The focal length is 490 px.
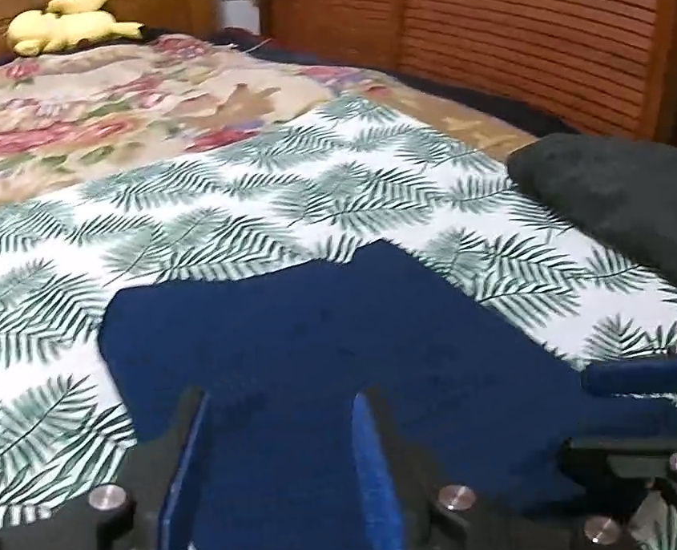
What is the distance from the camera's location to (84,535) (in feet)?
0.21

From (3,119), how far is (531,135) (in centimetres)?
114.9

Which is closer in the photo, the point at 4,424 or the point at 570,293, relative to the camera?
the point at 4,424

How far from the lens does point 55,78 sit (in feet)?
3.92

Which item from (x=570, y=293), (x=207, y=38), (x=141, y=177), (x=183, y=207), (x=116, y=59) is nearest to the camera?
(x=570, y=293)

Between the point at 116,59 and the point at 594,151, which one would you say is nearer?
the point at 594,151

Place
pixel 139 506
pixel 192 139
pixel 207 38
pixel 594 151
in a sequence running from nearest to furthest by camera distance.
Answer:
1. pixel 139 506
2. pixel 594 151
3. pixel 192 139
4. pixel 207 38

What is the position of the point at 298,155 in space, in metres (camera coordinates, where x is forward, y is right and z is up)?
(0.699, -0.056, 0.173)

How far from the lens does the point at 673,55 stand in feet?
2.02

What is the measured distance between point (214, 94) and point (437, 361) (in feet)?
2.73

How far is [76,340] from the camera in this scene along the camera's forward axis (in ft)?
1.20

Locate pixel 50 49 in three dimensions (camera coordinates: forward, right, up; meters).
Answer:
(1.281, -0.914, 0.744)

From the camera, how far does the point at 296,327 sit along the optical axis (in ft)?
1.23

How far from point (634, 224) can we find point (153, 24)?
1.81 meters

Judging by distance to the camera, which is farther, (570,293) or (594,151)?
(594,151)

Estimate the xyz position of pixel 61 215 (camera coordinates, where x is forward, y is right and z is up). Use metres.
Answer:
(0.548, -0.347, 0.077)

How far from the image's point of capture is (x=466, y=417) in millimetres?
303

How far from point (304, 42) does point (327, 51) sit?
143 mm

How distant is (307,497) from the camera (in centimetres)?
25.3

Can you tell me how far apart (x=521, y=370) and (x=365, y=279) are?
159 millimetres

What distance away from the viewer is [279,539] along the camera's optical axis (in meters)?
0.23

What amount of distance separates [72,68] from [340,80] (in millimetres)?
910

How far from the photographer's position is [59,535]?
0.06 metres
